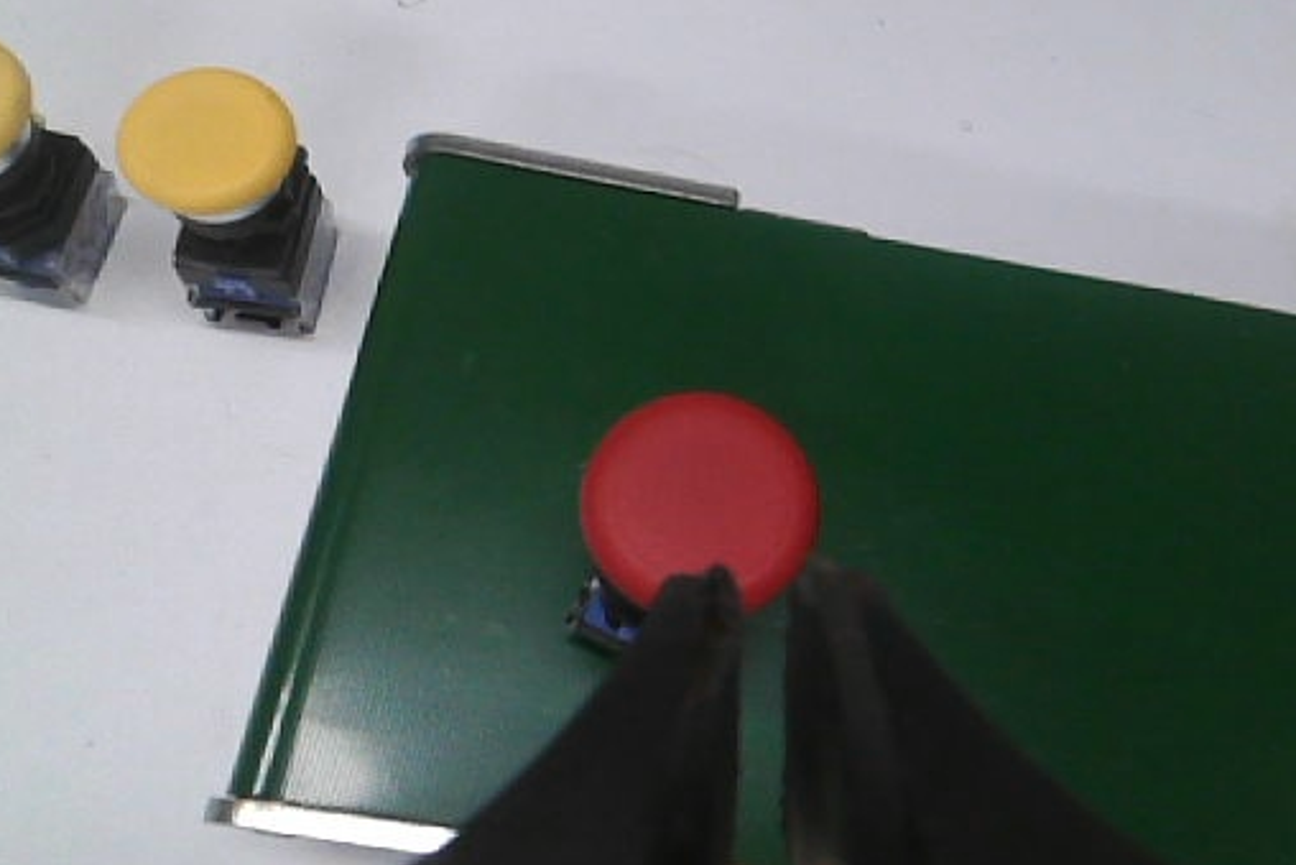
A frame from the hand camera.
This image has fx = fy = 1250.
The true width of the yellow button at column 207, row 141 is 4 cm.
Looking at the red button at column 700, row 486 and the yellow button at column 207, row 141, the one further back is the yellow button.
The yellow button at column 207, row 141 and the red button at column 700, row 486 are 16 cm apart.
